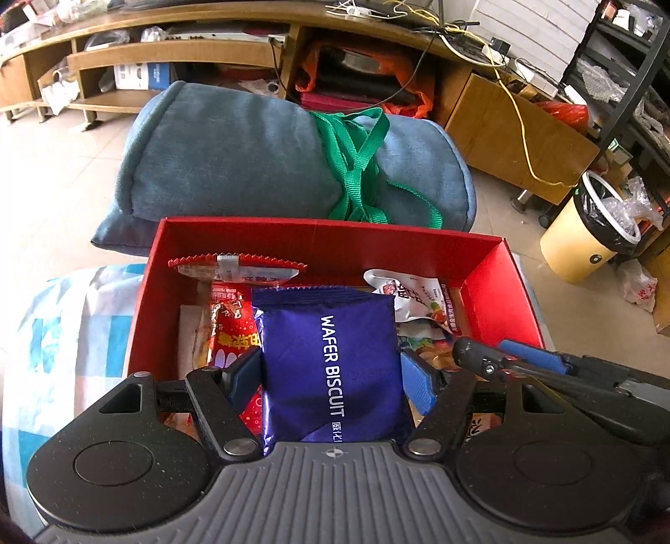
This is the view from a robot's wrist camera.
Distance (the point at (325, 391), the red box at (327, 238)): 0.126 meters.
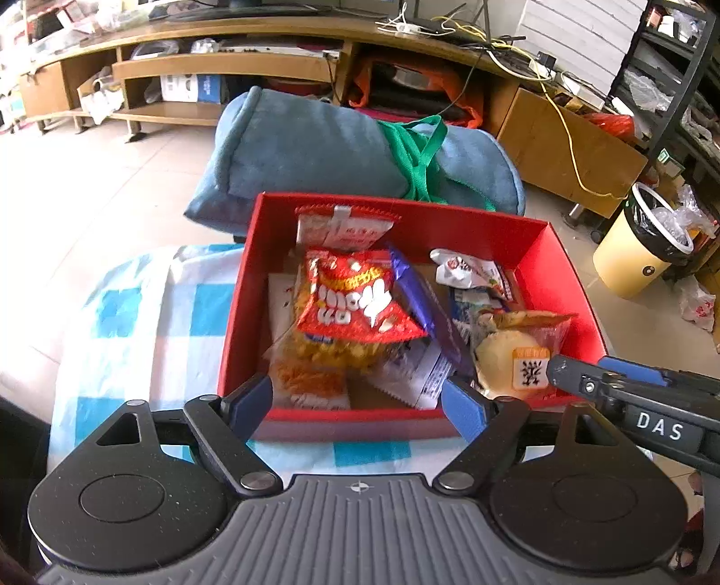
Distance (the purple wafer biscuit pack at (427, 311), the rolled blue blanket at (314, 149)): 0.195 meters.
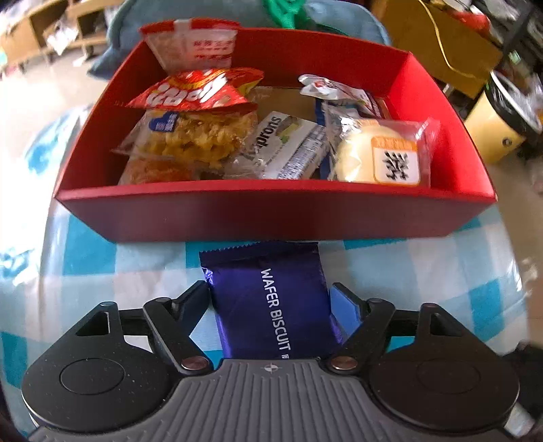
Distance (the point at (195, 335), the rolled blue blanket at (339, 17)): 0.392 meters.
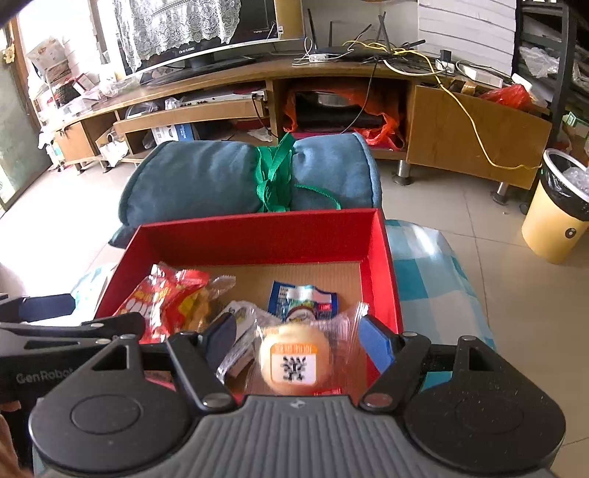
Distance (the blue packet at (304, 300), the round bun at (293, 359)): 0.086 meters.
